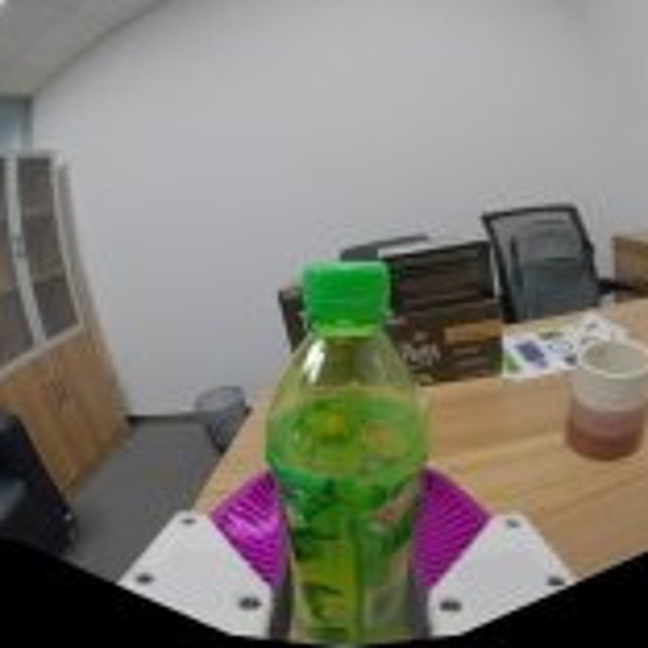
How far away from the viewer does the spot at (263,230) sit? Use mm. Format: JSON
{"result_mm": 1675}
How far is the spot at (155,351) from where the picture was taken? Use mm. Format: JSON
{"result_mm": 1995}
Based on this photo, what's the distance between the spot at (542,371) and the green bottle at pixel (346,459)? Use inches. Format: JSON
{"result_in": 15.2}
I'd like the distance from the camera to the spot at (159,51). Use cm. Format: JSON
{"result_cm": 143.4}
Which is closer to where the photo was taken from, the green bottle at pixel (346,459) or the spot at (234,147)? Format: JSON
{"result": "green bottle at pixel (346,459)"}
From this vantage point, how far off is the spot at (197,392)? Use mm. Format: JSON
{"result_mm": 2032}
